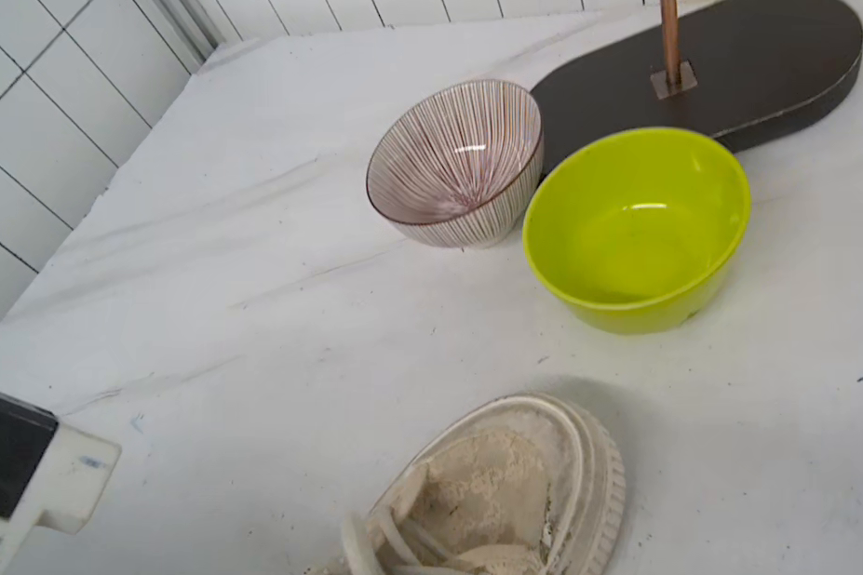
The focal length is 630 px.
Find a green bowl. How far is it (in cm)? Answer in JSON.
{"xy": [644, 206], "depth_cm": 36.7}
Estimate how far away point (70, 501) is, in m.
0.203
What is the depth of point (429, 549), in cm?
27.2
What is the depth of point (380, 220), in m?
0.475
